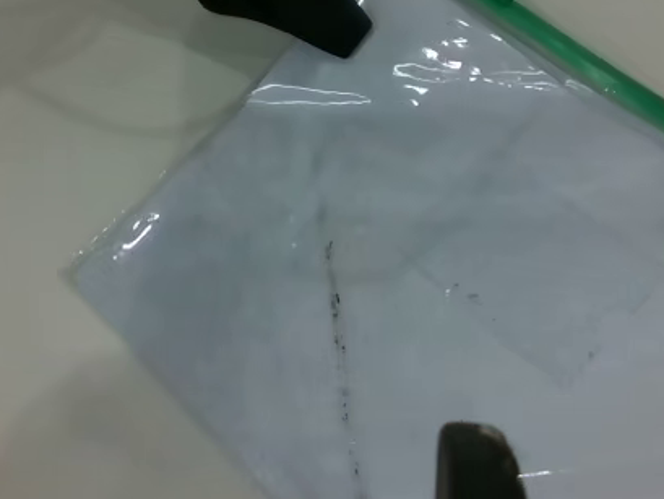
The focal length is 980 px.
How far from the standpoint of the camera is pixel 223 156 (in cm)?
45.5

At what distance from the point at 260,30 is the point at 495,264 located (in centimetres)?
16.6

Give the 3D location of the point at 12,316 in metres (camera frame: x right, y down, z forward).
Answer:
(-0.148, 0.031, 0.453)

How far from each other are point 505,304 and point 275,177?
0.119 metres

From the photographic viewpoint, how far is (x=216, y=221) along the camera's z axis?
0.443 meters

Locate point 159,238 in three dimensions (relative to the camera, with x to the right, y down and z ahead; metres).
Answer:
(-0.078, -0.005, 0.447)

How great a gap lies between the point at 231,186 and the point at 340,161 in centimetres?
5.1

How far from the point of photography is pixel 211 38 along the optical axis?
48.2cm

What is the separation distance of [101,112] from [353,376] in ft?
0.621

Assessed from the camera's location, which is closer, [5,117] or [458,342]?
[458,342]

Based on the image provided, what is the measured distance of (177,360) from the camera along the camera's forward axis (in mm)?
422

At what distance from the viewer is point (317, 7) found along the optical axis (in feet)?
1.344

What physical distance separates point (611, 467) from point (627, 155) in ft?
0.414

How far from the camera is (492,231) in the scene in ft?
1.345

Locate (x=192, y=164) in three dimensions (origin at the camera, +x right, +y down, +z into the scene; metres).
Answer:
(-0.065, -0.039, 0.457)

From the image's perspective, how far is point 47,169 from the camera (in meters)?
0.478

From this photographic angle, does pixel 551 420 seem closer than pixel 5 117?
Yes

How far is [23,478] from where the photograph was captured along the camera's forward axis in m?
0.420

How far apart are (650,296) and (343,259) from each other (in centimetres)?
12.2

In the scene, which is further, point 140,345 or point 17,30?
point 17,30

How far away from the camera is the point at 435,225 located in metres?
0.417
